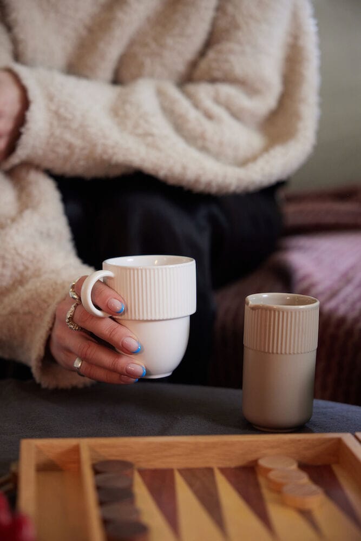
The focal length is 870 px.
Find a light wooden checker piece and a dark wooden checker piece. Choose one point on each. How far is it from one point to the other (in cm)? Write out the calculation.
Light wooden checker piece: pixel (302, 495), depth ≈ 60.6 cm
Dark wooden checker piece: pixel (113, 467), depth ≈ 64.2 cm
Difference in the image plane ≈ 13.4 cm
Depth difference = 64.2 − 60.6 = 3.6 cm
Distance = √(difference in the image plane² + depth difference²) = √(13.4² + 3.6²) = 13.9 cm
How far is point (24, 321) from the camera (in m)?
0.911
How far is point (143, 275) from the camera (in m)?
0.733
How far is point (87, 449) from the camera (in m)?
0.644
